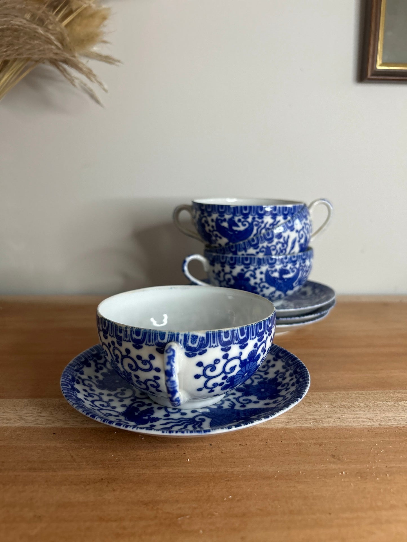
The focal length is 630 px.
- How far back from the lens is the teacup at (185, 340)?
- 33.6 cm
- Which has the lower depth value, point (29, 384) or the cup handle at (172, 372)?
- the cup handle at (172, 372)
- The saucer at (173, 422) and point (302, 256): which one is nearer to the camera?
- the saucer at (173, 422)
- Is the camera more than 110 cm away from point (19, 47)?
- no
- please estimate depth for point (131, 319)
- 41.6 cm
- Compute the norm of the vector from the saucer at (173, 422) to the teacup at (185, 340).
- 4.9 cm
